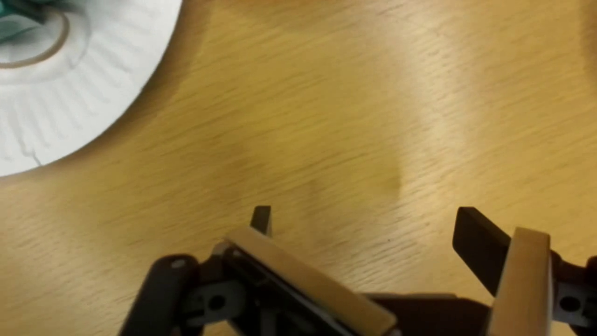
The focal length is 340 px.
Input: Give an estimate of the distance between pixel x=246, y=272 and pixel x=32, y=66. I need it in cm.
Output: 14.9 cm
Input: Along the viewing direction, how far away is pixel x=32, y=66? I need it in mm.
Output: 162 mm
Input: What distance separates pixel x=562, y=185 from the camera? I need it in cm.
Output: 20.2 cm
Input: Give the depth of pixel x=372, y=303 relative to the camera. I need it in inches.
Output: 3.1 in
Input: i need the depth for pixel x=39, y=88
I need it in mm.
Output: 164 mm
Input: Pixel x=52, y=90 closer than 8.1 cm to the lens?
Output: no
